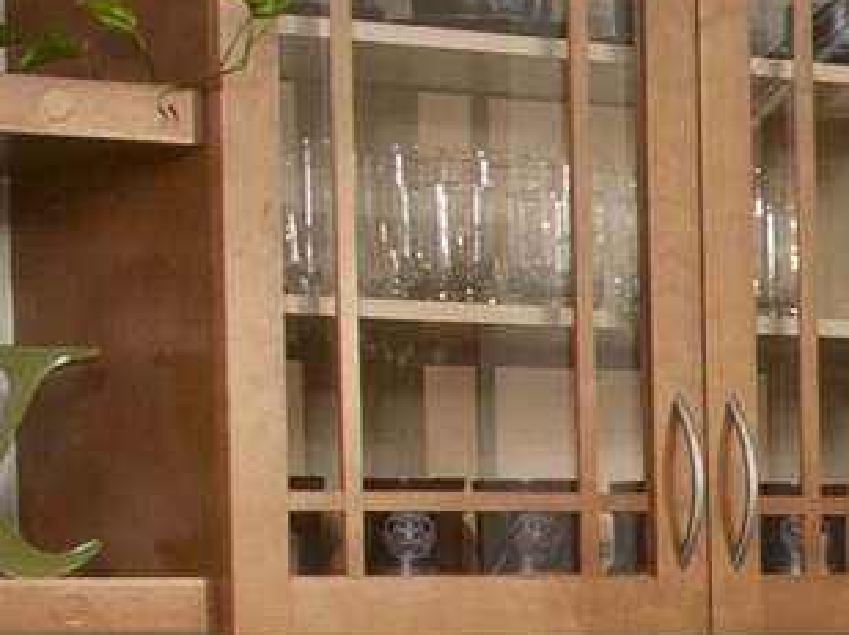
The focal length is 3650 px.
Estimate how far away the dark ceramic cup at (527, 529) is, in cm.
319.8
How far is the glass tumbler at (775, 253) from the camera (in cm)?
341.4
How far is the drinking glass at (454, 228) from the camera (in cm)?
320.5
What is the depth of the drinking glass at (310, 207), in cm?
310.5
